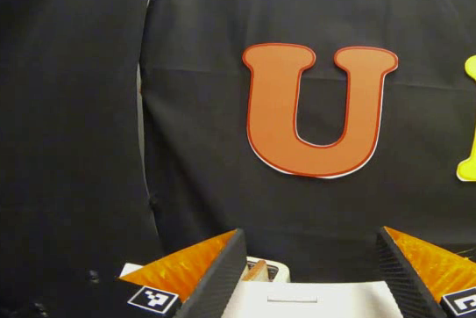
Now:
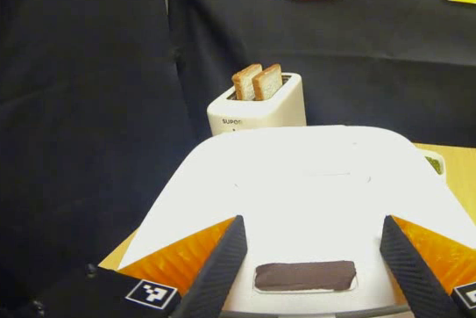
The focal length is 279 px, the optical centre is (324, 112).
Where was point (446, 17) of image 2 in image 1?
[457, 197]
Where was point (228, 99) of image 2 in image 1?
hidden
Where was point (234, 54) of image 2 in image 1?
[216, 222]
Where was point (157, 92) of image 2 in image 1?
[132, 237]
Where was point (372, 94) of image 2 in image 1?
[365, 272]
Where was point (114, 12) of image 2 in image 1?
[83, 149]
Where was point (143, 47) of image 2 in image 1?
[116, 192]
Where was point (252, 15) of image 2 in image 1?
[237, 182]
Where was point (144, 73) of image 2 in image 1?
[117, 218]
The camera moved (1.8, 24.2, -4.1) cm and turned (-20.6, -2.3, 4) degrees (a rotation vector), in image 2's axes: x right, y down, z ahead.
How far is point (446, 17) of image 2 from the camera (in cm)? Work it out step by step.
Match in image 1: (457, 197)
Lens distortion: too large to triangulate
Depth by eye ≈ 57.5 cm
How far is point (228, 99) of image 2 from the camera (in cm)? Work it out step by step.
Match in image 1: hidden, so can't triangulate
Depth by eye ≈ 44.6 cm
